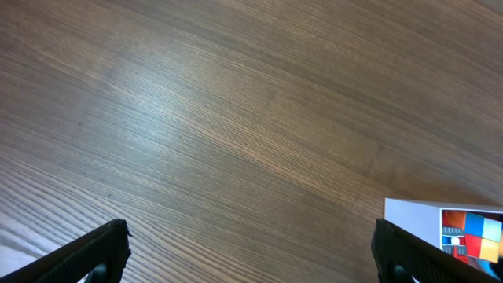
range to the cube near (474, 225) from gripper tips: 33 cm.
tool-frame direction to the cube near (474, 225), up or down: Down.
